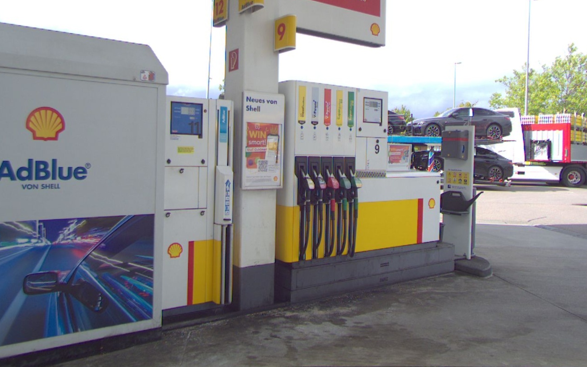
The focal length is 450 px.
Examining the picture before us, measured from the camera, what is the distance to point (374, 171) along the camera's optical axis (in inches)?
205

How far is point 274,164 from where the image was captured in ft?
14.4

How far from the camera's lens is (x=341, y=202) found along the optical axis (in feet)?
16.0

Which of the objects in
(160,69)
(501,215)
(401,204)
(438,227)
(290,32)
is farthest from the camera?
(501,215)

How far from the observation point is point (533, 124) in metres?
24.4

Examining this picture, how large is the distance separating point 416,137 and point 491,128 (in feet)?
12.0

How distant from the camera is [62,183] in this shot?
312 cm

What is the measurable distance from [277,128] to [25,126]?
7.16 ft

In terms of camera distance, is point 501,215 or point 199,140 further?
point 501,215

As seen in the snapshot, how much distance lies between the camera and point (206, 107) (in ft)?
12.9

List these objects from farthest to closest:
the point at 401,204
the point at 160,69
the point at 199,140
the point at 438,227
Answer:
the point at 438,227 → the point at 401,204 → the point at 199,140 → the point at 160,69

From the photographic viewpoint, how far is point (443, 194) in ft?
20.8

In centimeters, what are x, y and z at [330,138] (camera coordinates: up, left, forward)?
(46, -38, 475)

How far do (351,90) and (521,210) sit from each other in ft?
33.5

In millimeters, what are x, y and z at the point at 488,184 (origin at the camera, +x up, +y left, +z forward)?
(-9, -9283, 22448)

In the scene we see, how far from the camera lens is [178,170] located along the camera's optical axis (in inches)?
149

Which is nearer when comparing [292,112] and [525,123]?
[292,112]

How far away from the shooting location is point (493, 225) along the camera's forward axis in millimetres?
10275

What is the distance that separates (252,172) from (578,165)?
2497cm

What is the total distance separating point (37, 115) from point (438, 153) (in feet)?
16.4

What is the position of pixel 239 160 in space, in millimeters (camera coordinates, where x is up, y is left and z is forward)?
(204, 490, 4107)

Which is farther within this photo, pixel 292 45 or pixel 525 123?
pixel 525 123

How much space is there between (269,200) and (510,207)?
1133cm
